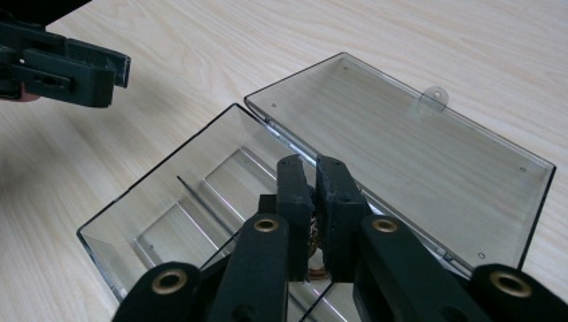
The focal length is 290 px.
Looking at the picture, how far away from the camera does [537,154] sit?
0.677 ft

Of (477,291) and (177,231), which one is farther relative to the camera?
(177,231)

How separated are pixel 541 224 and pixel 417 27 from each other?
20.0cm

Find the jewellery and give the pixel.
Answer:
(312, 242)

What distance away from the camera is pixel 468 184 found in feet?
0.66

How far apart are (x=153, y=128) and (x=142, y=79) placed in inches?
2.52

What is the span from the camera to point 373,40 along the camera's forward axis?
0.28m

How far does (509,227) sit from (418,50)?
167 millimetres

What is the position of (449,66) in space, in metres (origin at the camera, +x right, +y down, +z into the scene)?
(0.146, -0.083, 0.254)

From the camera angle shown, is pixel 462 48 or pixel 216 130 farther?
pixel 462 48

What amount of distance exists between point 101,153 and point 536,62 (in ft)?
1.24

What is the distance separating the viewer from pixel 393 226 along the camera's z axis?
0.06 m

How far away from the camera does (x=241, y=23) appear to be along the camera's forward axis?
1.021ft

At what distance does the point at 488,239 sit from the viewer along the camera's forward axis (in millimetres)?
182

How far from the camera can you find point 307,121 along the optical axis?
239mm

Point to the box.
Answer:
(166,201)

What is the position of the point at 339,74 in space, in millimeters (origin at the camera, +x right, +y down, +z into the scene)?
(50, -77, 261)

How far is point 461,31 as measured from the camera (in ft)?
0.90

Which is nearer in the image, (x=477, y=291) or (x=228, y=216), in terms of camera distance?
(x=477, y=291)
